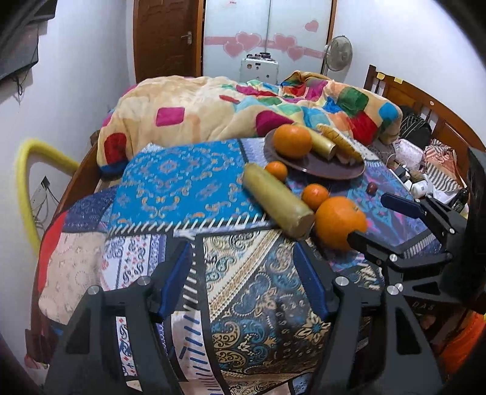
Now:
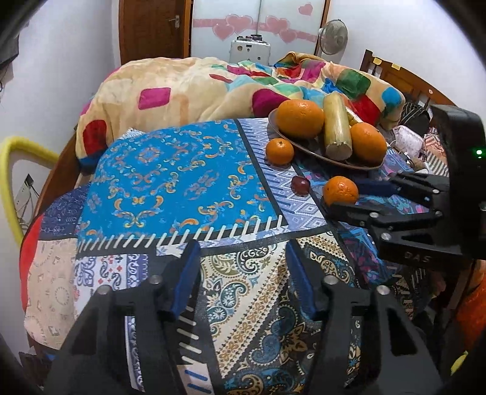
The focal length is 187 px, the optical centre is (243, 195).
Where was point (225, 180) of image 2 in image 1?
[226, 188]
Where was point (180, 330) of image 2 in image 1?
[185, 286]
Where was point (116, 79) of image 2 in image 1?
[135, 97]
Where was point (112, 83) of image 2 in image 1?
[131, 100]
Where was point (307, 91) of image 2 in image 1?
[308, 110]
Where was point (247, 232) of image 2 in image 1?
[239, 223]
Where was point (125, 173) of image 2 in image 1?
[149, 179]
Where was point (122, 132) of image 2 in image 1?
[141, 145]
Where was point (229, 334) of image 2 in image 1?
[219, 290]
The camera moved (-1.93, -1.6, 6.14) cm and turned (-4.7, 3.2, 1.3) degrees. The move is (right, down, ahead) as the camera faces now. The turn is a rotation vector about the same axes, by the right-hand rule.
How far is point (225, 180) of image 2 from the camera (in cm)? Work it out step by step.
Match in image 1: (226, 188)
Lens distortion: small
Without the rotation = (226, 188) rotated by (4.7, -3.2, -1.3) degrees = (215, 173)
Parallax in x = 215 - 225 = -10 px
Pixels from centre = 215 - 243 = -28 px
Depth = (focal length × move right - pixels from centre × move ahead) / parallax = (187 × (-1.93) - (-28) × 6.14) / (-10) = (-360.91 - (-171.92)) / (-10) = -188.99 / (-10) = 18.9 cm
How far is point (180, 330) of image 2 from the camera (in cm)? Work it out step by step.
Match in image 1: (185, 286)
Lens distortion: too large to triangulate
Depth ≈ 9.3 cm
